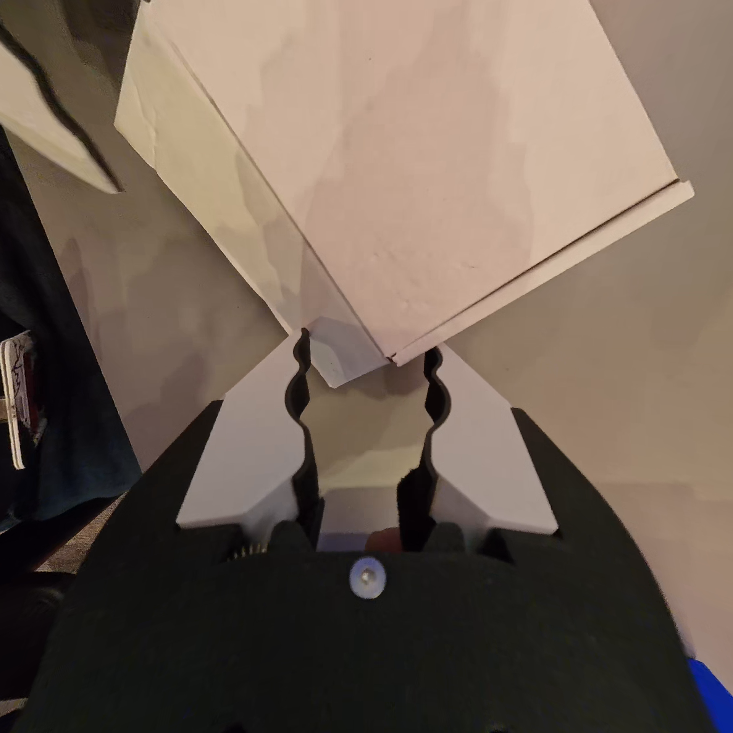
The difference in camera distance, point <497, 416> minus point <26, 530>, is -20 centimetres.
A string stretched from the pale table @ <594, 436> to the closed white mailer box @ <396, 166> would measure 17 centimetres.
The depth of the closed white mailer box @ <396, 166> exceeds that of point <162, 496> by 4 centimetres.
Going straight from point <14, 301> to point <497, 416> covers 29 centimetres.
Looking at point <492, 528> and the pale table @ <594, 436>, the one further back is the pale table @ <594, 436>.
